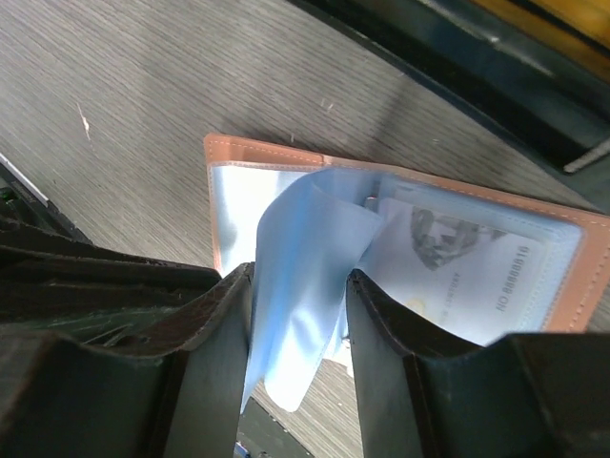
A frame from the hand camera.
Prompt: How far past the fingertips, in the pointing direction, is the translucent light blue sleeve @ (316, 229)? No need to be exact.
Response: 7 mm

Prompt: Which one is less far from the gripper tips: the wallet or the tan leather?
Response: the wallet

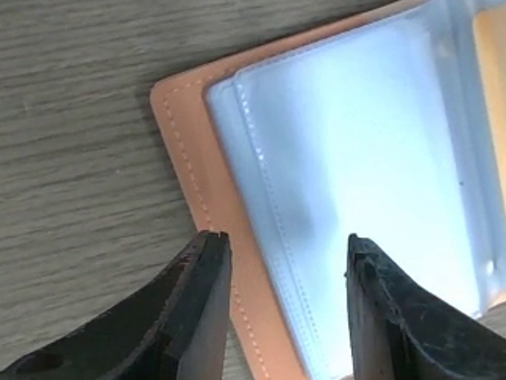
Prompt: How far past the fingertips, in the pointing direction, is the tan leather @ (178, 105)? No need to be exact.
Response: 33 mm

